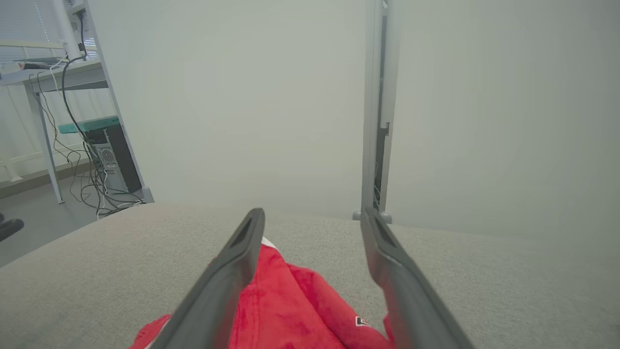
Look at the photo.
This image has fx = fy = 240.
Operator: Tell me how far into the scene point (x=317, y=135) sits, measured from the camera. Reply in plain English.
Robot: Estimated at 69.3 cm.
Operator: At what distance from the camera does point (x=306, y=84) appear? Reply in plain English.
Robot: Looks like 65.3 cm.
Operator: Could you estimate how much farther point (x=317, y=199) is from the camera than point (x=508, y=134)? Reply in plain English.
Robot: Approximately 23.7 cm.
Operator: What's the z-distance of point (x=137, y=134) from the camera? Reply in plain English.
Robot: Its depth is about 94.9 cm.
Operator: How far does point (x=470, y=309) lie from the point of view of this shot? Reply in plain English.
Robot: Depth: 23.7 cm.
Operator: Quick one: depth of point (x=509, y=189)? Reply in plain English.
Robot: Around 56.6 cm.
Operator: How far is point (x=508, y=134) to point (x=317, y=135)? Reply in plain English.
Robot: My estimate is 45.6 cm.
